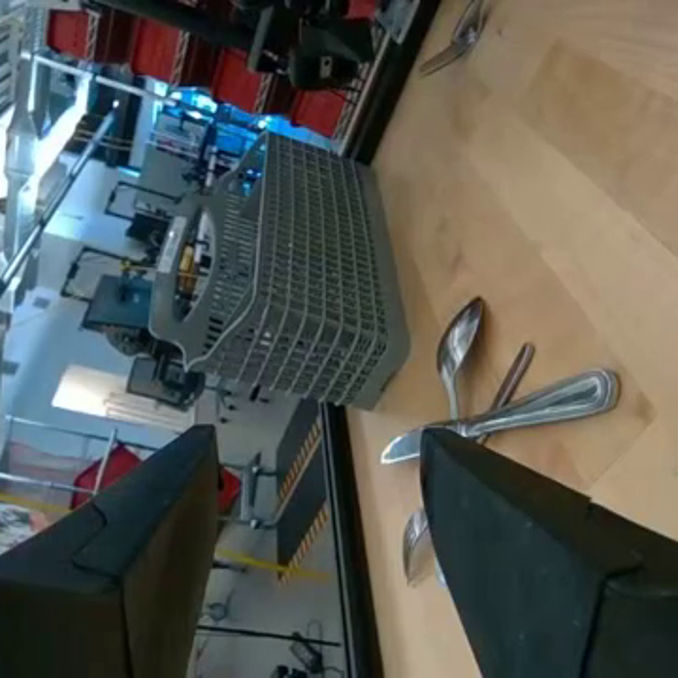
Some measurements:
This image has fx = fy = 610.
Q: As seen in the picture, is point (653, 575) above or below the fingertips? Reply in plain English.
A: In the picture, point (653, 575) is below the fingertips.
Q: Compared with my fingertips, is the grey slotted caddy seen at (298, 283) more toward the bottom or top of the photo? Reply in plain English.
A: The grey slotted caddy seen at (298, 283) is closer to the top edge than the fingertips.
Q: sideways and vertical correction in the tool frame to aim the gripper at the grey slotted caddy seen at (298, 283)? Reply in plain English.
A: To line the gripper up with the grey slotted caddy seen at (298, 283) in its own frame, it should move 8mm to the right and 66mm down.
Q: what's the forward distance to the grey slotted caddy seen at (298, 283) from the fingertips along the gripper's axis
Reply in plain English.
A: In the pointing direction, the distance still to close between the jaws and the grey slotted caddy seen at (298, 283) is 386mm.
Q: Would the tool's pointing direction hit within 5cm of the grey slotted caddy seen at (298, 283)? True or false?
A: False.
